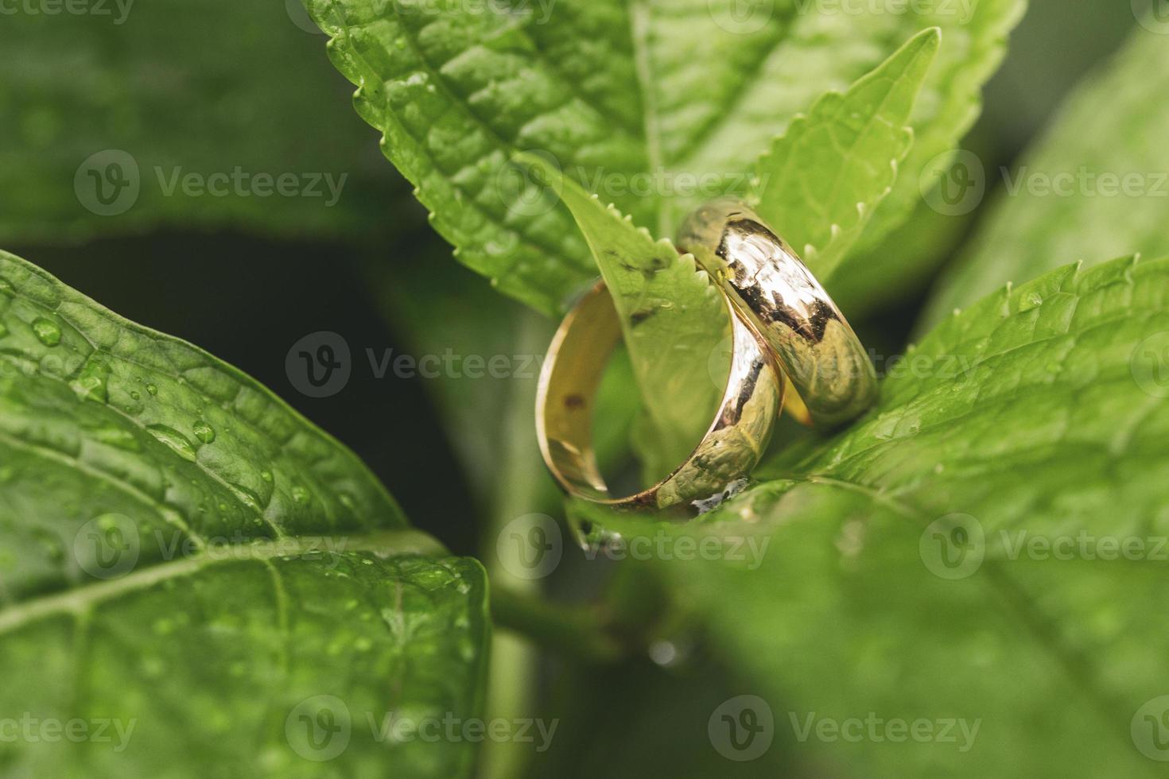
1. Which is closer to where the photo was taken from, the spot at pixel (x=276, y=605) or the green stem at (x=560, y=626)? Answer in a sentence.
Of the spot at pixel (x=276, y=605) and the green stem at (x=560, y=626), the one in front from the camera's view is the spot at pixel (x=276, y=605).
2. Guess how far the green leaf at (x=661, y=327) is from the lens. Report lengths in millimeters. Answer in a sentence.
From the viewpoint of this photo, the green leaf at (x=661, y=327) is 103 mm away.
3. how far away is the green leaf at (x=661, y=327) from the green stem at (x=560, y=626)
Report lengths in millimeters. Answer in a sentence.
distance from the green stem at (x=560, y=626) to the green leaf at (x=661, y=327) is roughly 32 mm
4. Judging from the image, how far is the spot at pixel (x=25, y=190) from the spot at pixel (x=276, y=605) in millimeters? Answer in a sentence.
Going straight from the spot at pixel (x=25, y=190) to the spot at pixel (x=276, y=605) covers 73 mm.
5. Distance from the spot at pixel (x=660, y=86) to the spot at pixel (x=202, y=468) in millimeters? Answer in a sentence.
The distance of the spot at pixel (x=202, y=468) from the spot at pixel (x=660, y=86) is about 54 mm.
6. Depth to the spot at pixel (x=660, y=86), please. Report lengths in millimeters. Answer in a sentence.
In this image, the depth of the spot at pixel (x=660, y=86) is roughly 120 mm.
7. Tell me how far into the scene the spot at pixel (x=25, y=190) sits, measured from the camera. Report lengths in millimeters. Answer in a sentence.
The spot at pixel (x=25, y=190) is at a depth of 140 mm.
